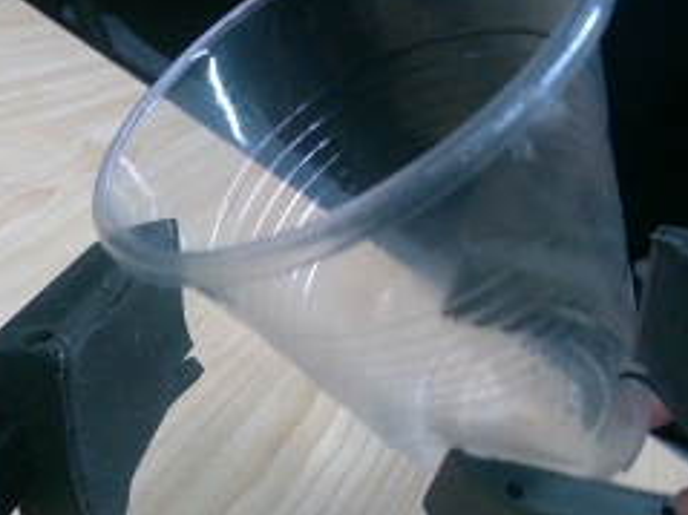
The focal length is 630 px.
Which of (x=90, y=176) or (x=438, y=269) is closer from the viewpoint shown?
(x=438, y=269)

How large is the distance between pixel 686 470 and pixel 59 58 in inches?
18.17

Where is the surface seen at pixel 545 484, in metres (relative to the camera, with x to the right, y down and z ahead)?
(0.034, 0.038, 0.105)

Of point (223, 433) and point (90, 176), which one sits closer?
point (223, 433)

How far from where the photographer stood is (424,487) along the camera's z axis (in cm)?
28.3

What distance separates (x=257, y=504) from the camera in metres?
0.244

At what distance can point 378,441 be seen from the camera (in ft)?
0.954

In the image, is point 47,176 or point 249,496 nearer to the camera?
point 249,496

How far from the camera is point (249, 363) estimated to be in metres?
0.292

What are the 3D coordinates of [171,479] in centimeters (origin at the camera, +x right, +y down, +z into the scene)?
(-6.5, 8.3, 23.7)

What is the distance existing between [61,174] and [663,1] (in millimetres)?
752

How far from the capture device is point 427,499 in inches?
4.72

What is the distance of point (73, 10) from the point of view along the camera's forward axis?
1.228m

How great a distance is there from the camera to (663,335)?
9.2cm

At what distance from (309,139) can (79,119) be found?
0.292 metres

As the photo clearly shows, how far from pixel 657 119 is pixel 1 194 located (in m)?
0.789

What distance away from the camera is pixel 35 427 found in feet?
0.220
